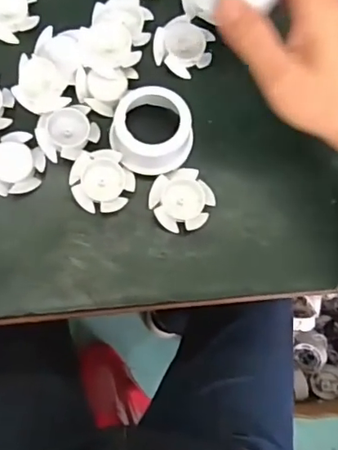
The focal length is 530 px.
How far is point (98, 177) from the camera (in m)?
0.340
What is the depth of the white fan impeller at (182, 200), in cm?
34.9
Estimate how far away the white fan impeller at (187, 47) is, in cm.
36.7
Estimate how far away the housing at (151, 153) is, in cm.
34.2
